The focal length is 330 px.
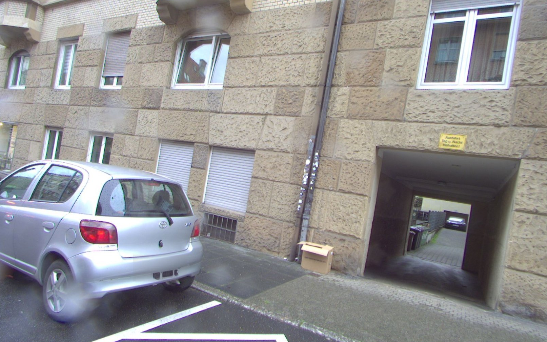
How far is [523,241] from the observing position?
494 centimetres

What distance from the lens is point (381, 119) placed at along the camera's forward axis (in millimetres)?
6246

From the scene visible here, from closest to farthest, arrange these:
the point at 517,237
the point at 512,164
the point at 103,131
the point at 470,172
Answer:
the point at 517,237 → the point at 512,164 → the point at 470,172 → the point at 103,131

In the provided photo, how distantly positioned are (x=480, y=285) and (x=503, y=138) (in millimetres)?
6413

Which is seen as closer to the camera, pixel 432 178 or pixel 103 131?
pixel 432 178

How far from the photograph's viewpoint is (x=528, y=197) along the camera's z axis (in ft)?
16.3

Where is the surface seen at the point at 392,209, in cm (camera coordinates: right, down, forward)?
(400, 124, 1117)

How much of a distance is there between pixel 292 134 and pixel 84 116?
797 centimetres

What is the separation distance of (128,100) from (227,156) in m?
4.16

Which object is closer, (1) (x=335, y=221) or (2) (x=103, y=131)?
(1) (x=335, y=221)

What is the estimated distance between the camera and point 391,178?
10.4 metres

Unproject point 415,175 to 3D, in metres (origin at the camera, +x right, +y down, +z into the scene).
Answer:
(4.23, 0.13, 9.97)

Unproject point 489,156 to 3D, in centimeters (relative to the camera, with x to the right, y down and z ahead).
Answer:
(342, -22, 532)

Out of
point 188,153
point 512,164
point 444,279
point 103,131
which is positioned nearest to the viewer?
point 512,164

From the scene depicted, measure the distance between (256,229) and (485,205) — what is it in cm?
1044

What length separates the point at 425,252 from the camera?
16090mm

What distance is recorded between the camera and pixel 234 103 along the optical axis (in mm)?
8043

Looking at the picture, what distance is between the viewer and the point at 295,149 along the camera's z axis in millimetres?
7049

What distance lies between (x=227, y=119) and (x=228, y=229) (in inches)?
99.7

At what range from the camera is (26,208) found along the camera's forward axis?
11.9 feet

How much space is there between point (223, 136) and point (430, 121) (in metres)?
4.51

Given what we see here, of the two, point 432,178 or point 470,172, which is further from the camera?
point 432,178

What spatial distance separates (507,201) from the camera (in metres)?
6.48
